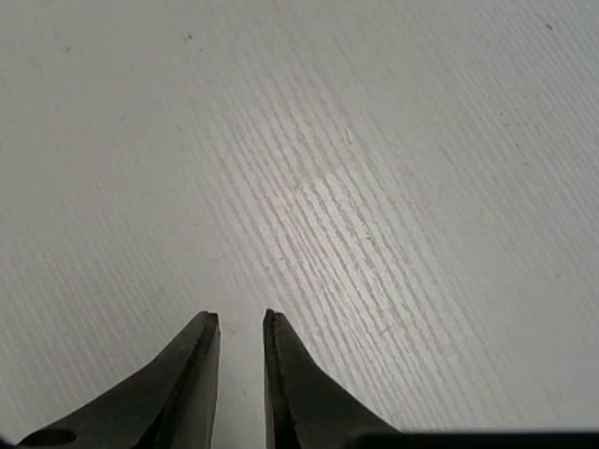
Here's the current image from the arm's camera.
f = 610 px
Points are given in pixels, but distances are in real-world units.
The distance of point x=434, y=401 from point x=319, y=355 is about 5 centimeters.
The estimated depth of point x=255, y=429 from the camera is 24 centimeters.
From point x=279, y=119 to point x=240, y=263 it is 6 centimeters.
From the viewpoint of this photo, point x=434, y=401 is 24 centimeters away.
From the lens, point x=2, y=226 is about 25 centimeters away.
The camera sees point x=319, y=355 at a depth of 25 centimeters.
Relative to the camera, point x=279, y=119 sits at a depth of 26 centimeters.
